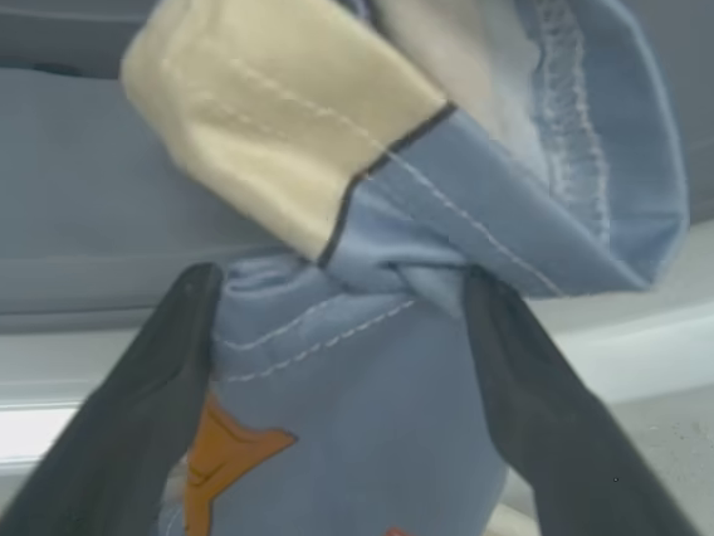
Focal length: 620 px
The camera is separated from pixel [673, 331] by 16 centimetres.
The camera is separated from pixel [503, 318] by 9 centimetres.
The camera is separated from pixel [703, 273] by 13 centimetres.
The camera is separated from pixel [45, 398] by 17 centimetres.
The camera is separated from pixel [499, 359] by 9 centimetres.
